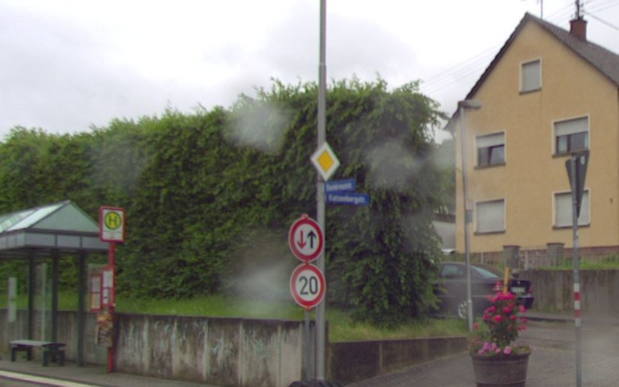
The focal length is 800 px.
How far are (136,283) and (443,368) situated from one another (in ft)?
33.1

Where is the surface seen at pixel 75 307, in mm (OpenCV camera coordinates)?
(-5495, 2721, 20568)

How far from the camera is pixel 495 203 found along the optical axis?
32.6 metres

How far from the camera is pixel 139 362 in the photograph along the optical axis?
14942 millimetres

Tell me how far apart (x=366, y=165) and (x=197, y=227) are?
19.0 ft

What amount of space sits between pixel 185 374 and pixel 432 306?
4.24 metres

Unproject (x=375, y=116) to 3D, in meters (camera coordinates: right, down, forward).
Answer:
(1.07, -1.19, 13.02)

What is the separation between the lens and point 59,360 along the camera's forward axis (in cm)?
1771

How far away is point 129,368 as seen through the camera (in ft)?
49.9

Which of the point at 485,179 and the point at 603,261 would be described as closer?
the point at 603,261

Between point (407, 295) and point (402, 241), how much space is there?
892 millimetres

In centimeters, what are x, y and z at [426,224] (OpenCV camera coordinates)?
(199, 50, 1356)

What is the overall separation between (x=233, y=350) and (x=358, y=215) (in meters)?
2.96

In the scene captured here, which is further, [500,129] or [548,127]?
[500,129]

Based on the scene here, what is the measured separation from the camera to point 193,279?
18.5 m

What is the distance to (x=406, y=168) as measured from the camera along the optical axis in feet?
44.1

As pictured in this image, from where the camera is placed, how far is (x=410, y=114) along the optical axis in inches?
519

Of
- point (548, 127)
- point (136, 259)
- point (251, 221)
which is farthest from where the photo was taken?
point (548, 127)

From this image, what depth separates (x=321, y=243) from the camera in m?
11.4

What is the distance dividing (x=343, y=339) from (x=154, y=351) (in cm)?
418

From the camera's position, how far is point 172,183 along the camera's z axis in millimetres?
18357

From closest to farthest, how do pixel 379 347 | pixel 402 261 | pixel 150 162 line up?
pixel 379 347 < pixel 402 261 < pixel 150 162

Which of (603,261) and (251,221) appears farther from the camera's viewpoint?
(603,261)
